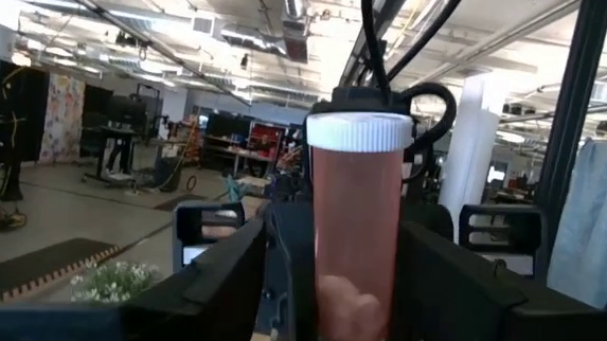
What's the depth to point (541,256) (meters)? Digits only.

0.155

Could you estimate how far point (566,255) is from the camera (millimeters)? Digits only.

2493

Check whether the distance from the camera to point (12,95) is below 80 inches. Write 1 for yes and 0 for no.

0

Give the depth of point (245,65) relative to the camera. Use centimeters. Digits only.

590.2

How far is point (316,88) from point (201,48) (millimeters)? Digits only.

2086

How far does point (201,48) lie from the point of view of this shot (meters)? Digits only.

5.925

